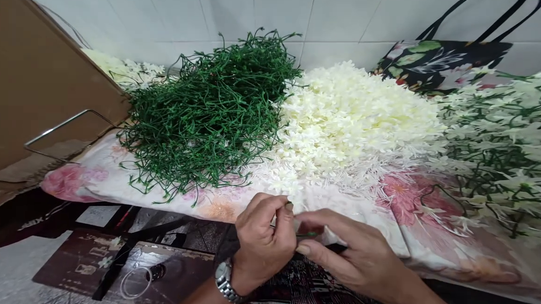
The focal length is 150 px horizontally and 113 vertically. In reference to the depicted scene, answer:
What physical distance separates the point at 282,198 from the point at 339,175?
0.153 m

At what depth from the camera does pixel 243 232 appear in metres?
0.137

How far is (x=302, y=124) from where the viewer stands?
11.95 inches

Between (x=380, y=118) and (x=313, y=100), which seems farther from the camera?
(x=313, y=100)

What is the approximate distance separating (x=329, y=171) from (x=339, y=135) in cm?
9.0

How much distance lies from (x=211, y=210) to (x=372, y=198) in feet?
0.871

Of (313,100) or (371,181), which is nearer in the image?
(371,181)

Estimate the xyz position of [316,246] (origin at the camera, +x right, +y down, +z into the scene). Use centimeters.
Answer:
(4.3, 12.0, 14.4)

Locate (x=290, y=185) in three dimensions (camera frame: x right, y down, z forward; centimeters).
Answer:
(3.3, 7.5, 25.5)

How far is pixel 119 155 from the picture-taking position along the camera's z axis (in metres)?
0.288

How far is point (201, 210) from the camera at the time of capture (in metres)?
0.230

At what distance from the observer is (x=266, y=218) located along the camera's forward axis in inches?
5.71

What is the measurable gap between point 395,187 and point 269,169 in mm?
214

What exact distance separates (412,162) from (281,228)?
28.8cm

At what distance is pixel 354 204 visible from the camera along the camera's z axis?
25.3 cm

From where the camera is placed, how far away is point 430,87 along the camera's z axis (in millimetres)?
429

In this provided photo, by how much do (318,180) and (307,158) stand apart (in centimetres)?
5.5

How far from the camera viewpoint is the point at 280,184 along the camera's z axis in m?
0.253

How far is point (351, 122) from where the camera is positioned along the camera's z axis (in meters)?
0.275

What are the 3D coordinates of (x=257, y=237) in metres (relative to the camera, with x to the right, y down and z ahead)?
(-0.013, 0.105, 0.134)
